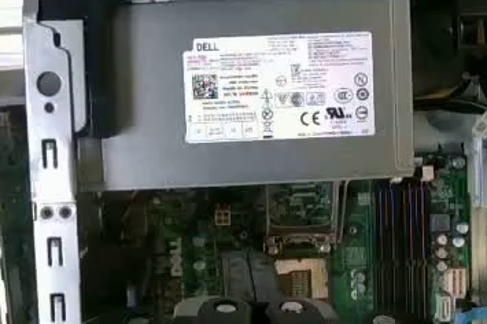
1. Set the gripper width for the white paper label: how wide is it? Answer in a sentence.
A grasp on the white paper label requires a jaw opening of about 43 millimeters.
2. Figure out the length of the white paper label. Answer in a sentence.
Measured end to end, the white paper label is approximately 77 millimeters.
3. depth from camera for the white paper label
Answer in a sentence.
In camera coordinates, the white paper label has a depth of 223 millimeters.
4. How far away does the power supply sit from the point where this was shot? Answer in a sentence.
The depth of the power supply is 222 millimeters.
